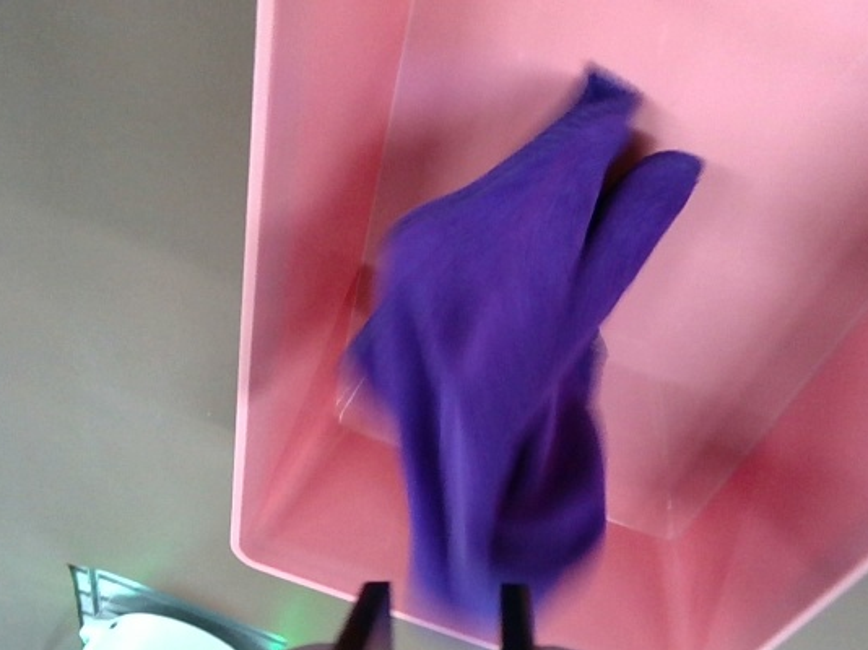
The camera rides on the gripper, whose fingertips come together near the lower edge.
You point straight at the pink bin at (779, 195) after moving 5 inches to the right and 5 inches up.
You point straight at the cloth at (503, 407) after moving 1 inch to the right and 2 inches up.
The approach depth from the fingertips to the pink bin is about 4 inches.
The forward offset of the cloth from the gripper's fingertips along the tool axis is 2 inches.
